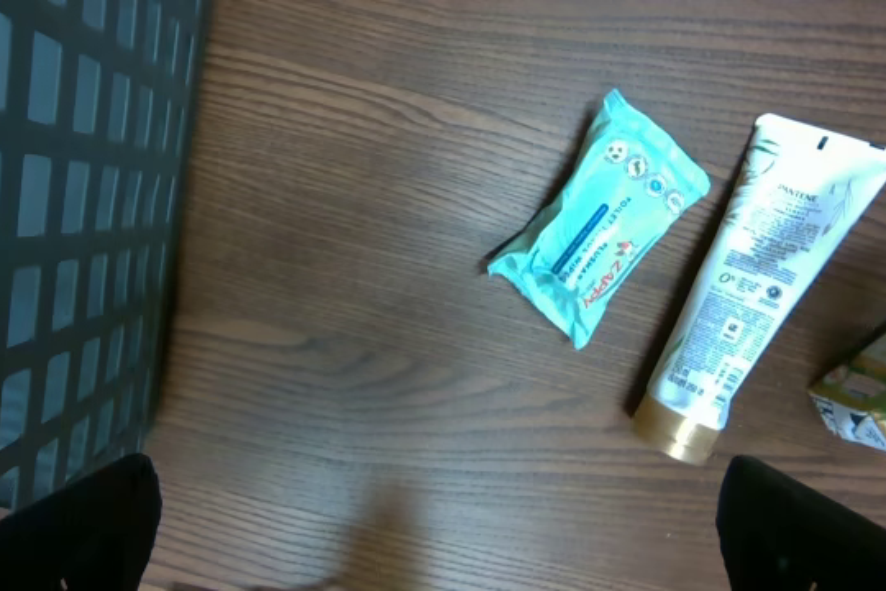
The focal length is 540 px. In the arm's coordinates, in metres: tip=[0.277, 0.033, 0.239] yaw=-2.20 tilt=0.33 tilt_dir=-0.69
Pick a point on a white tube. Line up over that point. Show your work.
White tube: pixel (816, 173)
Spot straight below the gripper: (421, 300)
Gap right in the picture ≈ 0.230 m
Gap up in the picture ≈ 0.082 m
Picture right, in the arm's axes = (cos(yaw), sin(yaw)) = (cos(-2.20), sin(-2.20)) = (-0.589, -0.808)
Picture up, in the arm's axes = (-sin(yaw), cos(yaw)) = (0.808, -0.589)
Move = gap right × picture right + gap up × picture up = 0.230 × (-0.589, -0.808) + 0.082 × (0.808, -0.589) = (-0.069, -0.234) m
New position = tip + move = (0.277, 0.033) + (-0.069, -0.234) = (0.208, -0.201) m
Distance to move = √((-0.069)² + (-0.234)²) = 0.244 m
Lined up to begin with (within 0.02 m)? 0.244 ≥ 0.02, so no
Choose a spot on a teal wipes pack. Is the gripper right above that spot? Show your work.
Teal wipes pack: pixel (637, 181)
Spot straight below the gripper: (421, 300)
Gap right in the picture ≈ 0.123 m
Gap up in the picture ≈ 0.074 m
Picture right, in the arm's axes = (cos(yaw), sin(yaw)) = (cos(-2.20), sin(-2.20)) = (-0.589, -0.808)
Picture up, in the arm's axes = (-sin(yaw), cos(yaw)) = (0.808, -0.589)
Move = gap right × picture right + gap up × picture up = 0.123 × (-0.589, -0.808) + 0.074 × (0.808, -0.589) = (-0.013, -0.143) m
New position = tip + move = (0.277, 0.033) + (-0.013, -0.143) = (0.264, -0.110) m
Distance to move = √((-0.013)² + (-0.143)²) = 0.144 m
Lined up (within 0.02 m)? 0.144 ≥ 0.02, so no
